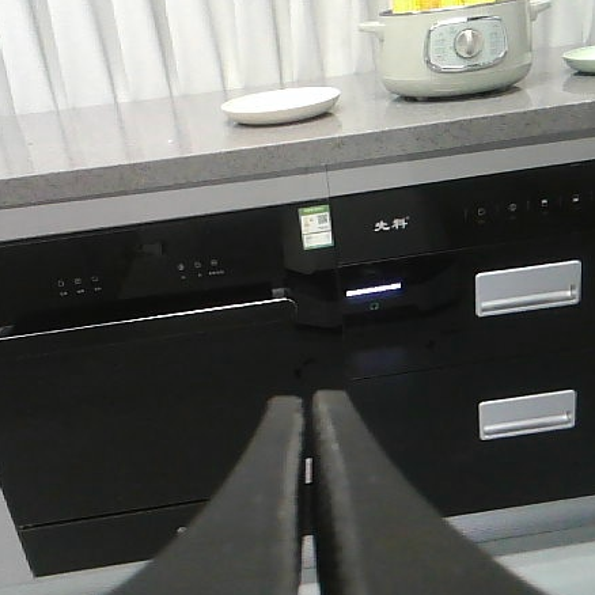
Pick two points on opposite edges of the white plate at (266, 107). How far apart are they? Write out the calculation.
True size ≈ 17.2 cm
Endpoints: (227, 114), (337, 97)
Size in the image = √((337 − 227)² + (114 − 97)²) = 111 px
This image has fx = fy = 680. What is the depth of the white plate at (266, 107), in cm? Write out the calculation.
Distance = focal length × true size / size in the image = 680 × 17.2 / 111 = 105.4 cm
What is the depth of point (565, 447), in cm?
118.8
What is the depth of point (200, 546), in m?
0.074
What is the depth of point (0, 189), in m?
0.923
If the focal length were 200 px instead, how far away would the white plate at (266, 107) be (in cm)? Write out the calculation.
Distance = focal length × true size / size in the image = 200 × 17.2 / 111 = 31.0 cm
